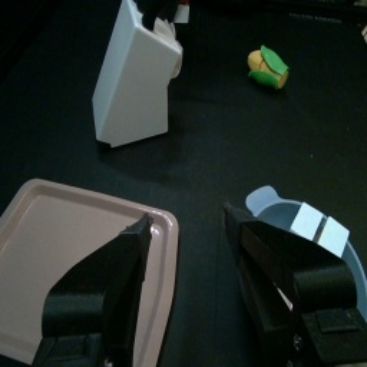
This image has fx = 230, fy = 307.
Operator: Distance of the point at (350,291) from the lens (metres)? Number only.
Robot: 0.072
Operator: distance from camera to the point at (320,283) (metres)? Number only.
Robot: 0.072
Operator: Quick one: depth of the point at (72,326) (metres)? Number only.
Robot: 0.068
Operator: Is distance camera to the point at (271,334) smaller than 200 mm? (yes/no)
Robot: yes
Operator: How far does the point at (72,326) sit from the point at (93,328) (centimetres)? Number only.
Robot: 0.7
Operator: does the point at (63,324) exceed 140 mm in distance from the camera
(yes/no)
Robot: no
